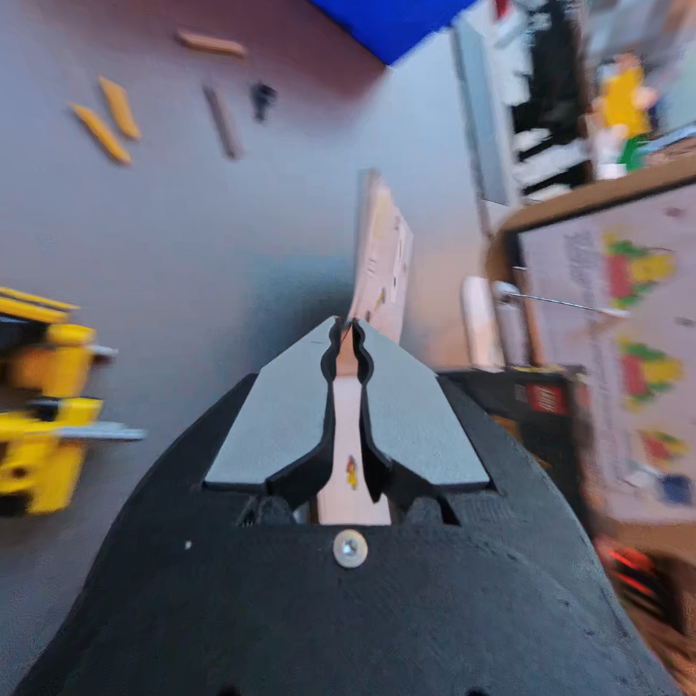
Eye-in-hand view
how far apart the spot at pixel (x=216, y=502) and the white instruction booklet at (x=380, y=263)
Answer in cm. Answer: Just about 14.1 centimeters.
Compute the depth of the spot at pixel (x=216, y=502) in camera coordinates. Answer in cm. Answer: 6.0 centimeters from the camera.
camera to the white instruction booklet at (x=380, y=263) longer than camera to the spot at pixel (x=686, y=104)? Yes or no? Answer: No.
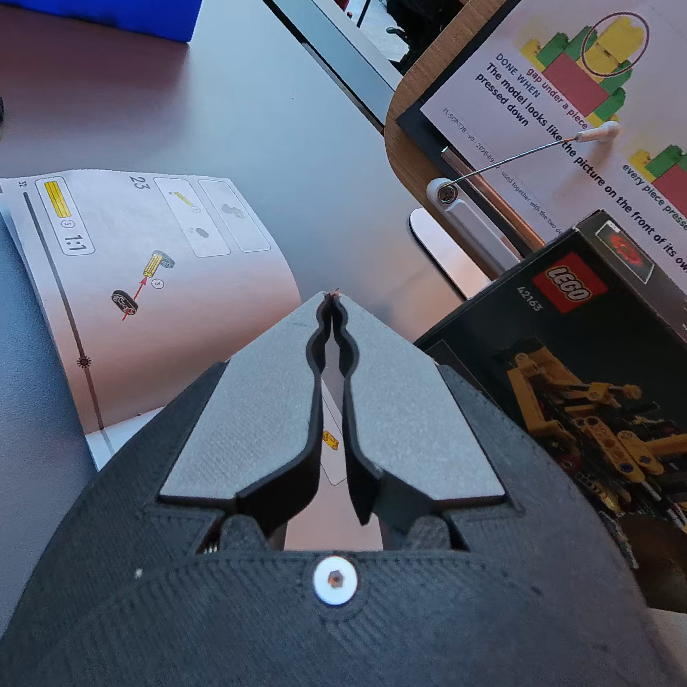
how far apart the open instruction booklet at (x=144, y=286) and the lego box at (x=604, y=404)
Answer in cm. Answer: Just about 20.0 centimeters.
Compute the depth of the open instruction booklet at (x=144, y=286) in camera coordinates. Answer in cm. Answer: 14.1 centimeters from the camera.
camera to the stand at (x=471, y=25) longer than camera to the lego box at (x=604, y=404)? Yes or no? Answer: Yes.
